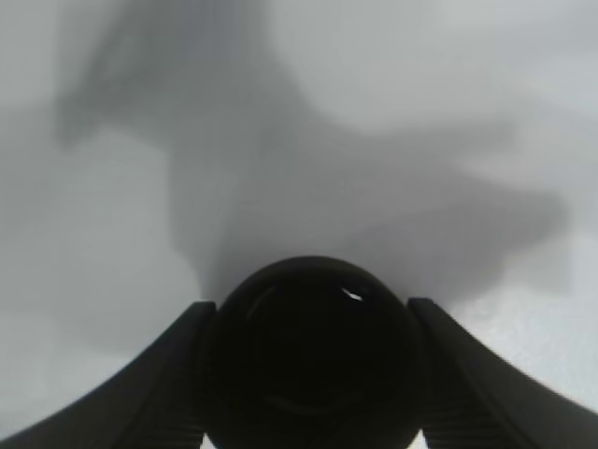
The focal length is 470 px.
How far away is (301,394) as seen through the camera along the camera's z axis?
0.492 ft

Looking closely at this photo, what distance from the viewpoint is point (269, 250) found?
15.9 cm

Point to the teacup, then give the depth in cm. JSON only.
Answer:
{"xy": [313, 351], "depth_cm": 15.2}

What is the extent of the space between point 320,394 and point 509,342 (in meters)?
0.067

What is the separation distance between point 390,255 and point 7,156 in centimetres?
13.3

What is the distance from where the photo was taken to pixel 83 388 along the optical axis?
166mm

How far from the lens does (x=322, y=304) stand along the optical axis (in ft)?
0.493

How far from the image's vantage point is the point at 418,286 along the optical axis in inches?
6.25

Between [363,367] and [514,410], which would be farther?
[363,367]

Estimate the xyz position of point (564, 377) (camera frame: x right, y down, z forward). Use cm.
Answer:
(9.0, 5.8, 16.1)

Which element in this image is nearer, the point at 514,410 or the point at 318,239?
the point at 514,410

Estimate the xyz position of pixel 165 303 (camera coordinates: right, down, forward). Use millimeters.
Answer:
(-46, 33, 162)

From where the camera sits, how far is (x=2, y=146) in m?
0.158

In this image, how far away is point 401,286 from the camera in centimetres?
15.9

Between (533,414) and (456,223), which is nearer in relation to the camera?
(533,414)

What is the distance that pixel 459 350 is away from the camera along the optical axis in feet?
0.303

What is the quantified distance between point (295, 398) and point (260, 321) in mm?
27

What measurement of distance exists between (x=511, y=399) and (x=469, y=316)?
0.295 feet
